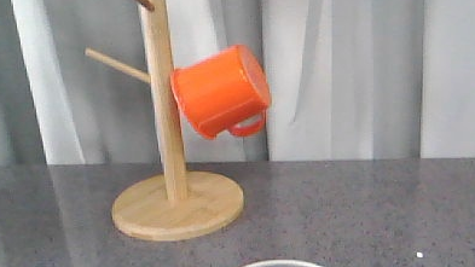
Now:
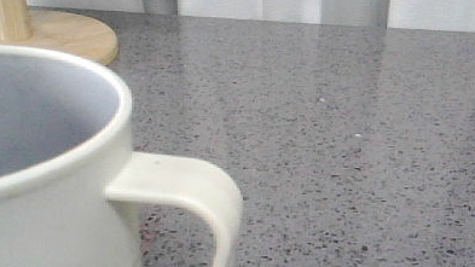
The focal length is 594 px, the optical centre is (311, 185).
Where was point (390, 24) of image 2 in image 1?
[423, 156]
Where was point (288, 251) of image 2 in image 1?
out of view
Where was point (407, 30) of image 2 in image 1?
[436, 160]
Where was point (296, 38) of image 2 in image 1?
[359, 174]
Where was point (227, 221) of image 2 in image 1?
out of view
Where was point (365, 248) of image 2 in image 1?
out of view
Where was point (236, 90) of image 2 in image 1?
[331, 224]
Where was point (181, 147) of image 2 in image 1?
out of view
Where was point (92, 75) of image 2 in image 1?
out of view
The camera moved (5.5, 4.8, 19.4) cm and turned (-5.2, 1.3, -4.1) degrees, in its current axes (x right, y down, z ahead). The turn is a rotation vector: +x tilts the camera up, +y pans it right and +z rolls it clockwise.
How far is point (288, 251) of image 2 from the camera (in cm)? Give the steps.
Match in image 1: out of view, so can't triangulate
Estimated depth ~ 24.7 cm
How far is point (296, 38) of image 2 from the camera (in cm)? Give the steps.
Match in image 1: (359, 174)
Lens distortion: small
Without the rotation = (359, 174) rotated by (5.2, -1.3, 4.1) degrees = (348, 123)
Parallax in y = 123 - 38 = 85 px
Pixels from centre = 123 - 185 = -62 px
Depth = (focal length * move down - pixels from centre * move ahead) / parallax = (594 * 4.8 - (-62) * 19.4) / 85 = (2851.2 - (-1202.8)) / 85 = 4054 / 85 = 47.7 cm
